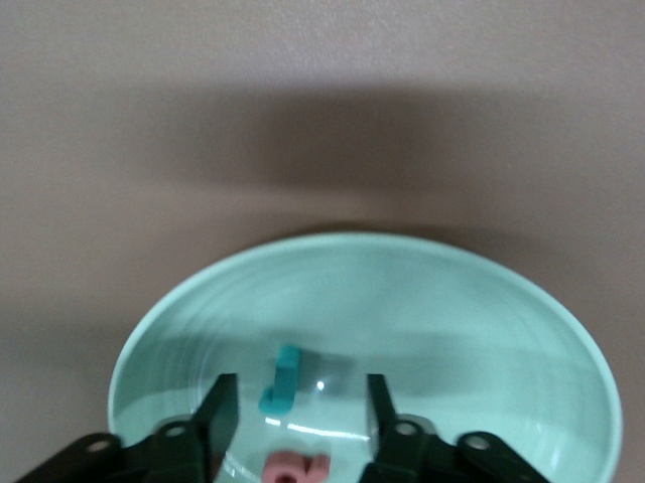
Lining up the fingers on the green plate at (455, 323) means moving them 6 centimetres to the right and 3 centimetres up.
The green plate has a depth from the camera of 15 centimetres.
